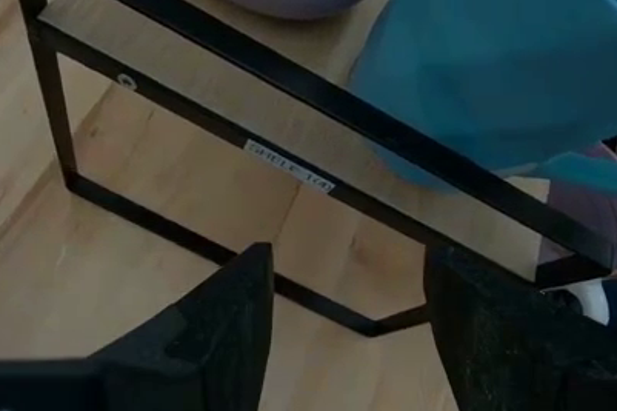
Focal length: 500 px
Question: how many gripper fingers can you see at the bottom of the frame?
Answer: There are two gripper fingers.

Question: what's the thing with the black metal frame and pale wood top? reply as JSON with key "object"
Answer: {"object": "shelf"}

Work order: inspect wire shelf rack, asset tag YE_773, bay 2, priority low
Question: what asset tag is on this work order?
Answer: YE_773

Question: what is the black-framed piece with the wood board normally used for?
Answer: holding or storing items

Question: Is the spot @ (583, 23) on the gripper's right or left side?
Answer: right

